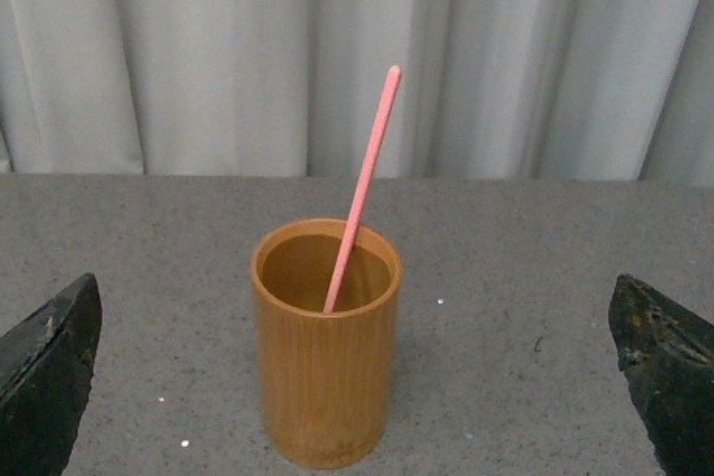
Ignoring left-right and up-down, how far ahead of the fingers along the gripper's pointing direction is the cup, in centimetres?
14.9 centimetres
